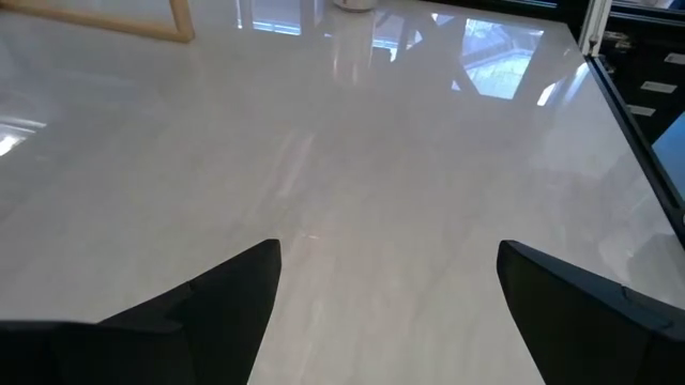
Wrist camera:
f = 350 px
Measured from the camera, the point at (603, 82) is 39.7 cm away.
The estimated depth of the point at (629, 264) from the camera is 22.8 cm.
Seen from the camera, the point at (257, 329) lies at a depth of 8.8 cm.
